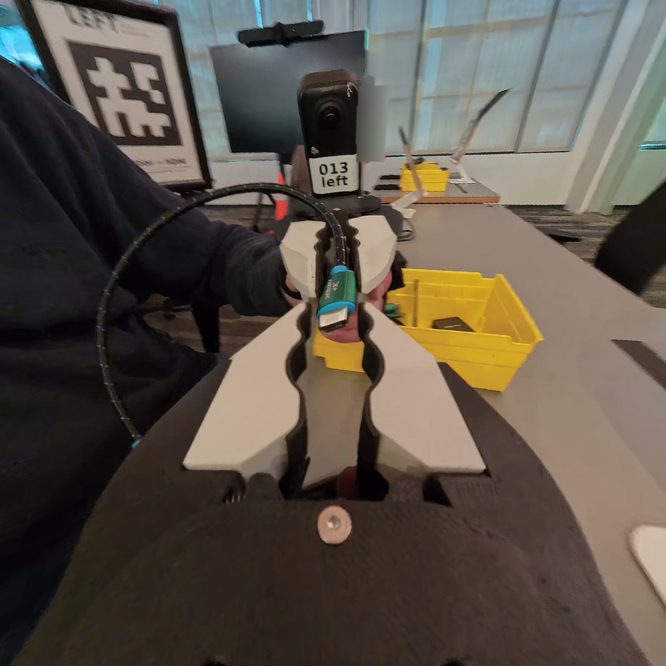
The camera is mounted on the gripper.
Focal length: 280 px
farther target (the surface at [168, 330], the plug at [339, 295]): The surface at [168, 330]
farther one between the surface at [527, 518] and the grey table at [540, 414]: The grey table at [540, 414]
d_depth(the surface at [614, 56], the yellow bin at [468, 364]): 306.1 centimeters
